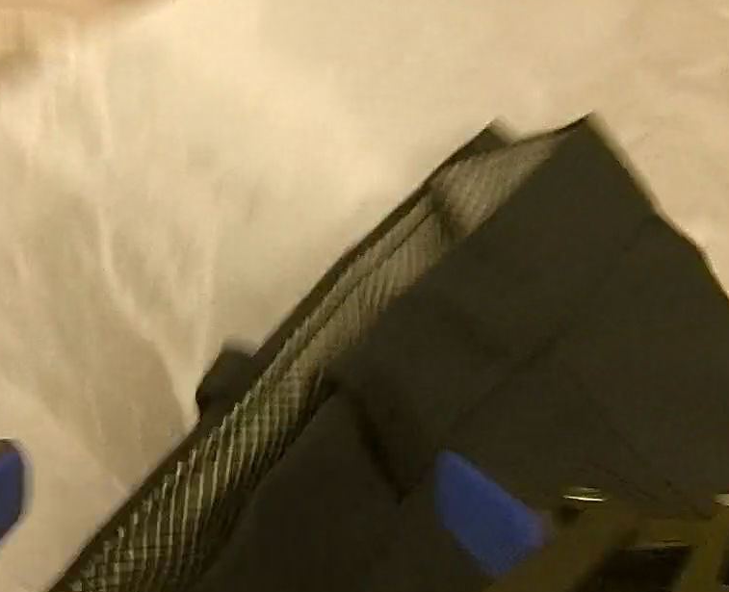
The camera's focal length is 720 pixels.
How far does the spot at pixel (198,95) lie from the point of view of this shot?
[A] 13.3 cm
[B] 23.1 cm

B

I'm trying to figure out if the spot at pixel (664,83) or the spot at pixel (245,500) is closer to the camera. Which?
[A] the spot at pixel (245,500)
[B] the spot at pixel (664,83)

A

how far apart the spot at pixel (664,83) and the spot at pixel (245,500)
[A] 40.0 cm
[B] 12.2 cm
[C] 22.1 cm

C

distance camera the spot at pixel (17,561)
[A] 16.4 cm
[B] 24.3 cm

A

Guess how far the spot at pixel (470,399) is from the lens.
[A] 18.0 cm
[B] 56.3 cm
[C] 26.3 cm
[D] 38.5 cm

A

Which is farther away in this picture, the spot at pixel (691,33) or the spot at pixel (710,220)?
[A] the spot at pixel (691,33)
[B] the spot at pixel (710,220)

A

